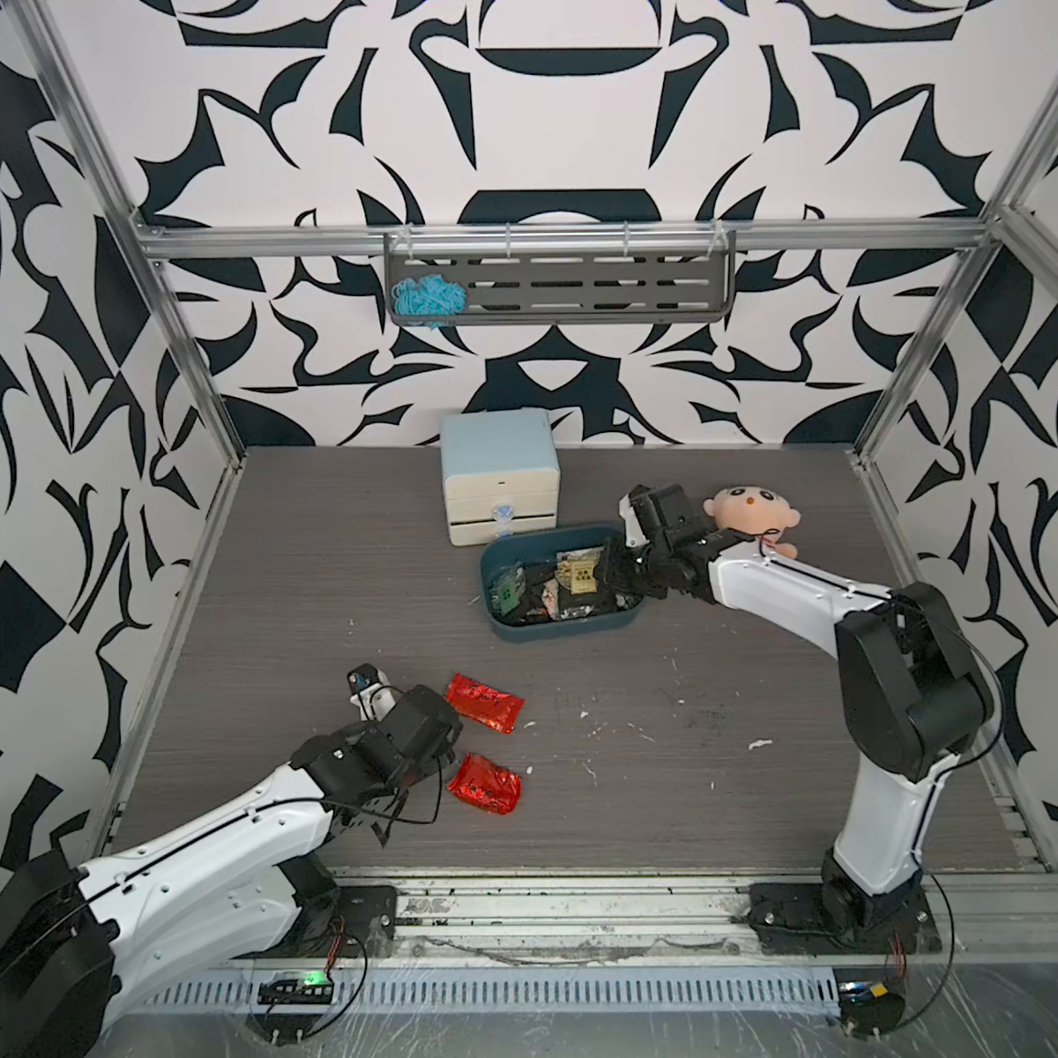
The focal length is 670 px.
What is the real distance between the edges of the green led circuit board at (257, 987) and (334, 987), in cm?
8.3
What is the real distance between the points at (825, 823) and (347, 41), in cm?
109.3
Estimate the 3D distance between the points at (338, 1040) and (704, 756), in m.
0.522
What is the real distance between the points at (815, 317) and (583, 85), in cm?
51.4
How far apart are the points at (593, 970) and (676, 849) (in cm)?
16.4
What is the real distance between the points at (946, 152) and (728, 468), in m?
0.551
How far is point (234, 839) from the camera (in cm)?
51.0
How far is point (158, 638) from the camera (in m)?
1.039
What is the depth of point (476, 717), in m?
0.894
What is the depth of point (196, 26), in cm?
75.8
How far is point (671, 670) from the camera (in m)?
0.953
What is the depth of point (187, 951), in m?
0.525
